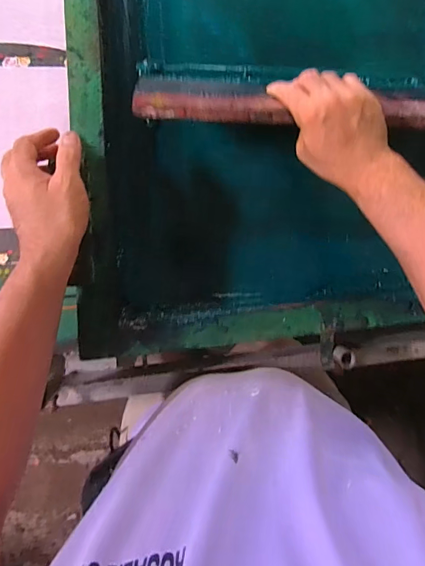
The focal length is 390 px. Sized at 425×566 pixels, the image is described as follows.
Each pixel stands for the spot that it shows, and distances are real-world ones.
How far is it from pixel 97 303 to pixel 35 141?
19.8 centimetres

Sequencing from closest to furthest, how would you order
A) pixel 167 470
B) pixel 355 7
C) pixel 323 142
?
pixel 167 470 → pixel 323 142 → pixel 355 7

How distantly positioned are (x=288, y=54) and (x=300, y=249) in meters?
0.278

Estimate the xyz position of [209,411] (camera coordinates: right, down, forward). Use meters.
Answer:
(-0.001, 0.119, 0.417)

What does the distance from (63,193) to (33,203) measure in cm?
3.1

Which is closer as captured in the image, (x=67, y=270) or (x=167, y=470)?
(x=167, y=470)

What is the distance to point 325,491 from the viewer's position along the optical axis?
0.288 metres

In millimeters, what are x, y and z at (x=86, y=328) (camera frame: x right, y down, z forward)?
(-146, 44, 479)

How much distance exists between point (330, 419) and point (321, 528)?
130mm

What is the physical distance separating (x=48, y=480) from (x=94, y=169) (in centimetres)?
132.6

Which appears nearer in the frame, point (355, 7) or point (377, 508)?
point (377, 508)

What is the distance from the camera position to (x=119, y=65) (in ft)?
1.564

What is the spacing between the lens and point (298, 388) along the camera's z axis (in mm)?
443

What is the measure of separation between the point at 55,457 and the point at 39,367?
1.210m

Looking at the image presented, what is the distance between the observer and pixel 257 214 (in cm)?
53.7

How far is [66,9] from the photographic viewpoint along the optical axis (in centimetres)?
42.4

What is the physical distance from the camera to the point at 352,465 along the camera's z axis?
1.024 ft

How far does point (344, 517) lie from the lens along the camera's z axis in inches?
10.52

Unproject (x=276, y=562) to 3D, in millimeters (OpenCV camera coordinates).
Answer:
(38, 155, 258)

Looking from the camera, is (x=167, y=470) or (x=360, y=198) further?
(x=360, y=198)

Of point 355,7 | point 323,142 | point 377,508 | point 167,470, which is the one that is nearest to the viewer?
point 377,508

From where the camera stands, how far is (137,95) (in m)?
0.394

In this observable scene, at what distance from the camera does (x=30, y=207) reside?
38.0 centimetres
